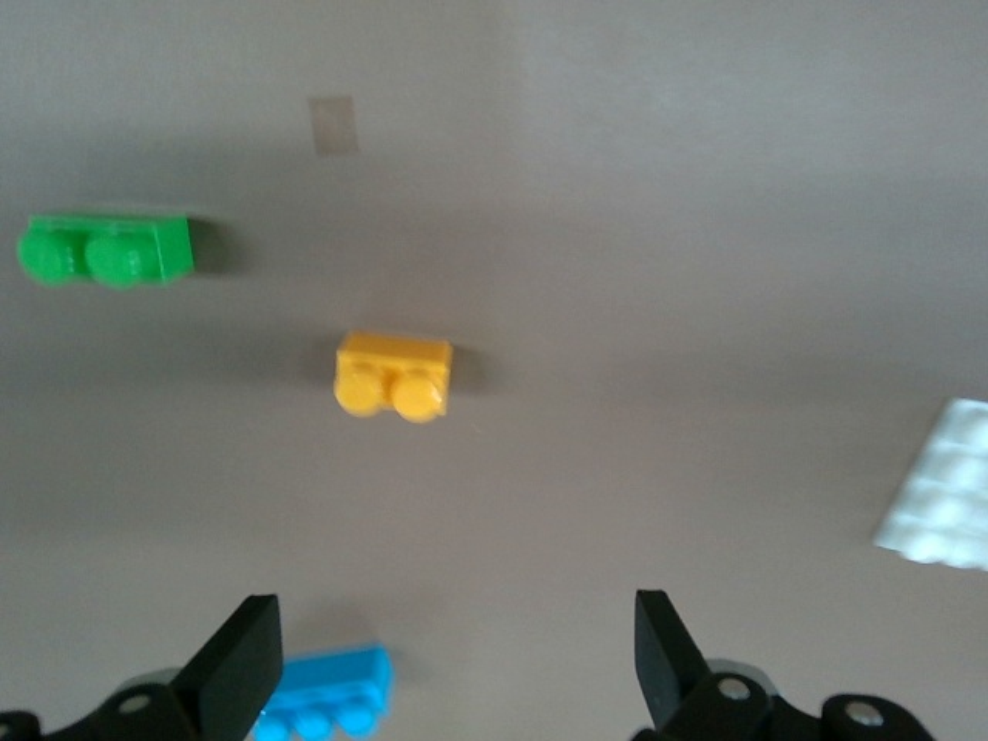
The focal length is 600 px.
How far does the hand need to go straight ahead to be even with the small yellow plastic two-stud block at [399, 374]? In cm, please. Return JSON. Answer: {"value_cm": 18.6}
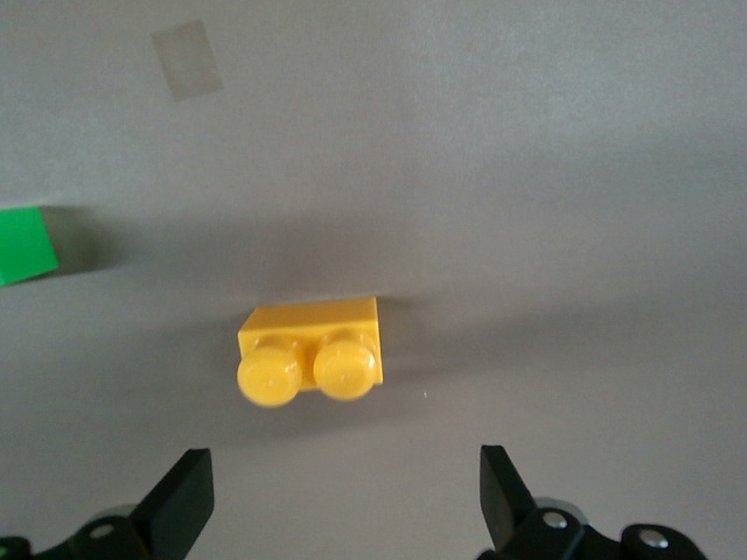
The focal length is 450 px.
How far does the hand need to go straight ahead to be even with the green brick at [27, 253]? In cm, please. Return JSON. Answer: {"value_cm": 4.5}
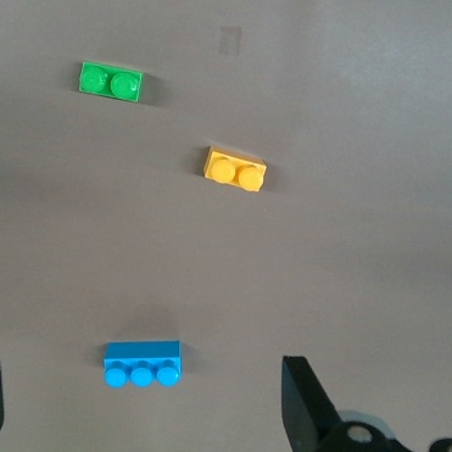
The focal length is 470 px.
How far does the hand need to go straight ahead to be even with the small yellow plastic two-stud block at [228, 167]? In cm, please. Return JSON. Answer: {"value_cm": 35.3}
